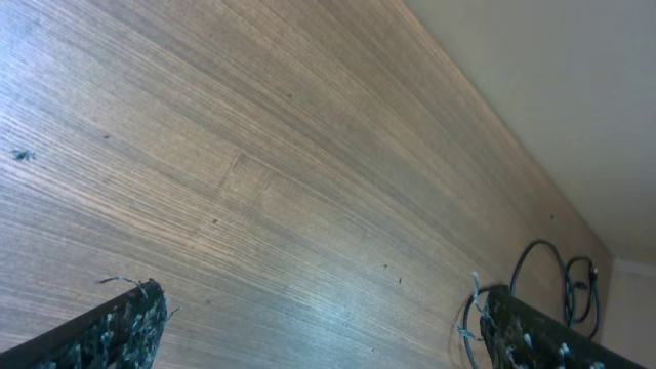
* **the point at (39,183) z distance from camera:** 0.224 m
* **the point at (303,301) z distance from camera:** 0.337 m
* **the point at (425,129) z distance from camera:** 0.442 m
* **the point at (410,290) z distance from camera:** 0.423 m
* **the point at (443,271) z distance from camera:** 0.459 m
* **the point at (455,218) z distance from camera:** 0.475 m
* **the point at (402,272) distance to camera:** 0.415 m
